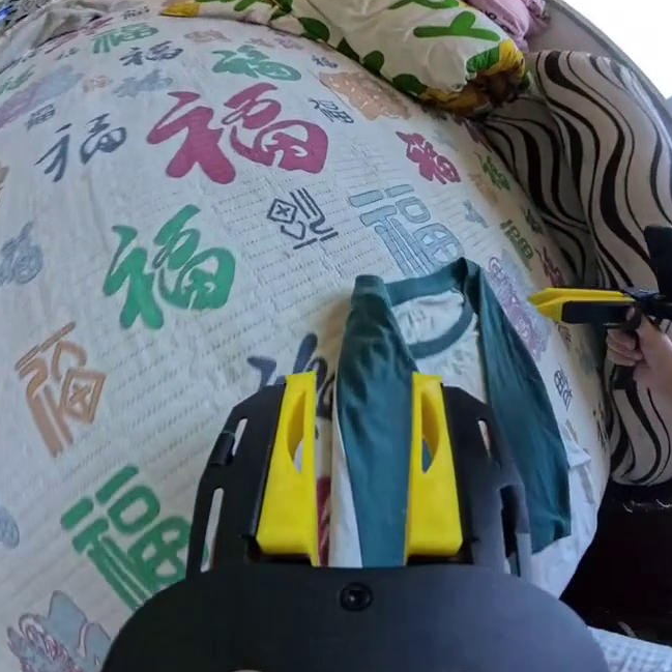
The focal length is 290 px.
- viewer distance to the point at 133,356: 17.1 centimetres.
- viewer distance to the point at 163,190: 21.5 centimetres.
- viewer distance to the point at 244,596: 4.1 centimetres.
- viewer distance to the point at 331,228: 27.0 centimetres.
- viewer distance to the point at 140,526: 13.9 centimetres.
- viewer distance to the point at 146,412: 16.4 centimetres.
